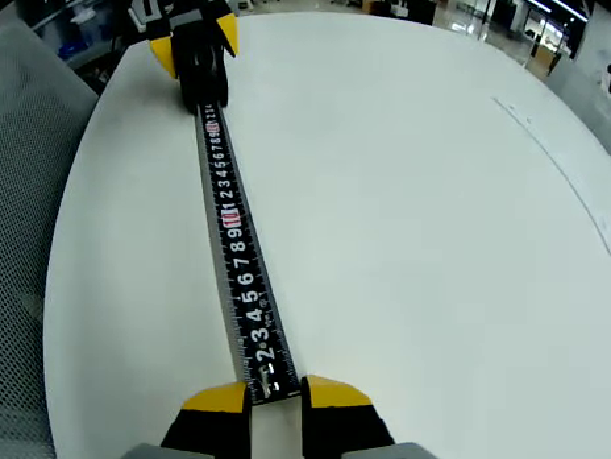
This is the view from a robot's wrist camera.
> what's the real distance pixel (290, 24) to pixel (458, 209)
0.484 metres
> Give me the depth of pixel (69, 408).
0.092 metres
> Can you measure pixel (138, 302) to pixel (79, 331)?
0.049 metres
